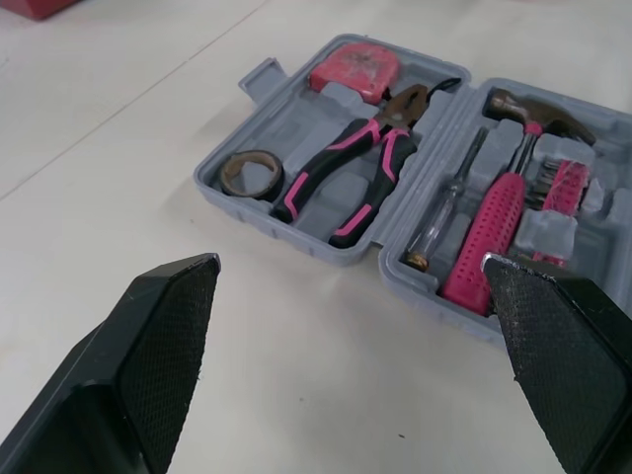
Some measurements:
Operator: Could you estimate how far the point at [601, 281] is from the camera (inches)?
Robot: Approx. 8.3 inches
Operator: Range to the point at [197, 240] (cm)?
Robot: Approx. 23.7 centimeters
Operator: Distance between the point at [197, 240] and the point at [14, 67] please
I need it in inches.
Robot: Approx. 11.2 inches
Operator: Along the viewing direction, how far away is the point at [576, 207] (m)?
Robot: Approx. 0.229 meters
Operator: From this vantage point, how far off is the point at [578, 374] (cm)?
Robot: Approx. 6.7 centimeters
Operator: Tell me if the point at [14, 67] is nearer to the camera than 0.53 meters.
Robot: Yes
